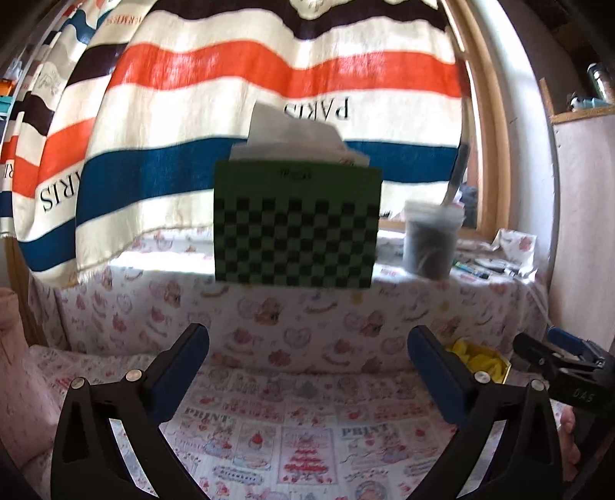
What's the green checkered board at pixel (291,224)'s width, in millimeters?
My estimate is 170 millimeters.
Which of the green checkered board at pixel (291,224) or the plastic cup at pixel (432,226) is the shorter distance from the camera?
Should be the green checkered board.
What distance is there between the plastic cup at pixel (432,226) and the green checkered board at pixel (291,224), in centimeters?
roughly 18.8 centimeters
